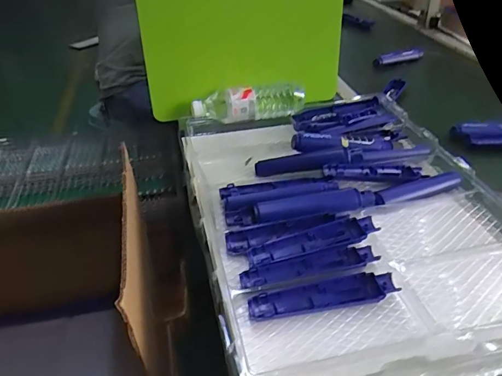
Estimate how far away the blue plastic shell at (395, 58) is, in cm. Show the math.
Edge pixels: (372, 62), (424, 52)
True size ≈ 14.5 cm
Size in pixels = √((424 − 372)² + (62 − 52)²) = 53 px
Focal length ≈ 420 px
Distance from the camera = focal length × true size / size in pixels = 420 × 14.5 / 53 = 114.9 cm
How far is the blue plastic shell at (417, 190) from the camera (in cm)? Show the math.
Edge pixels: (375, 200), (460, 178)
True size ≈ 13.4 cm
Size in pixels = √((460 − 375)² + (200 − 178)²) = 88 px
Distance from the camera = focal length × true size / size in pixels = 420 × 13.4 / 88 = 64.0 cm
